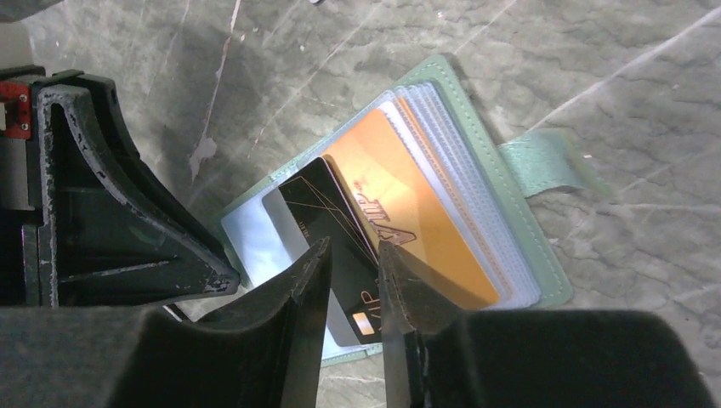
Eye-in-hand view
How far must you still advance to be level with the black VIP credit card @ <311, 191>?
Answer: Depth-wise, along the approach, the black VIP credit card @ <311, 191> lies in front of the fingers by 2.9 centimeters.
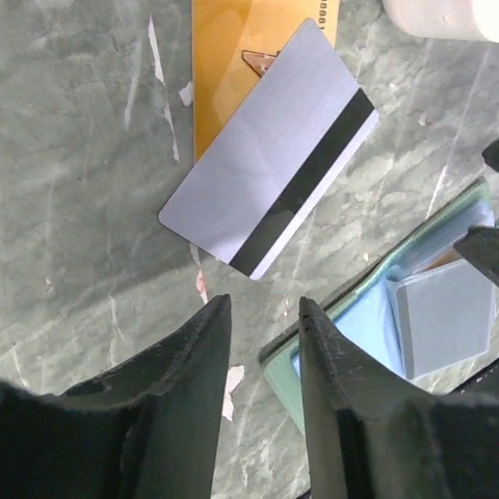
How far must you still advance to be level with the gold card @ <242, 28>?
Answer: Depth-wise, along the approach, the gold card @ <242, 28> lies in front of the fingers by 6.1 centimeters.
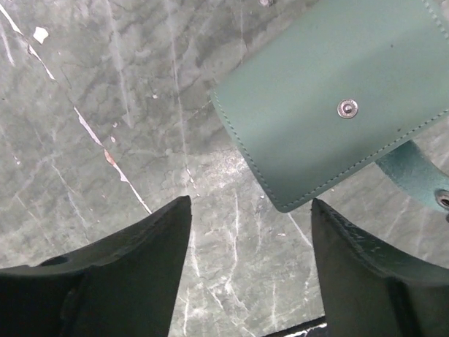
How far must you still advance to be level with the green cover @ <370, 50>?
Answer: Depth-wise, along the approach, the green cover @ <370, 50> lies in front of the fingers by 4.3 centimeters.
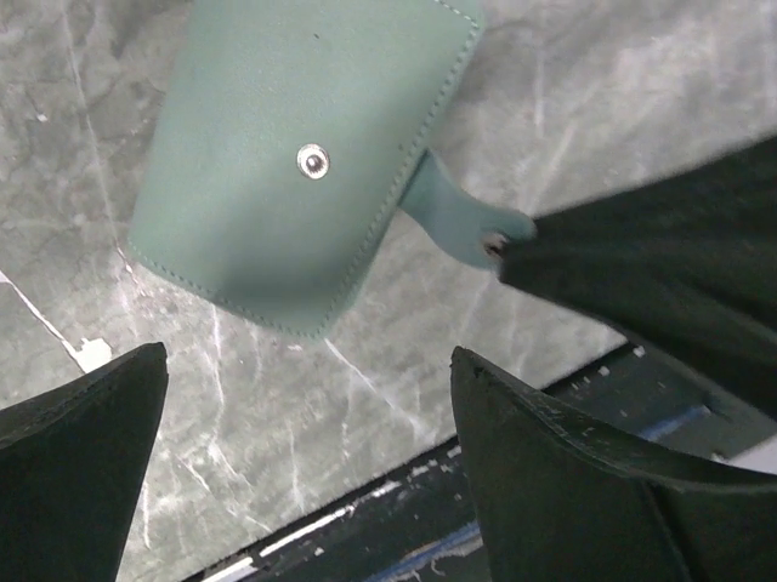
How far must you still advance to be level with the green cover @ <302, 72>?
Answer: Depth-wise, along the approach, the green cover @ <302, 72> lies in front of the fingers by 4.7 centimeters.
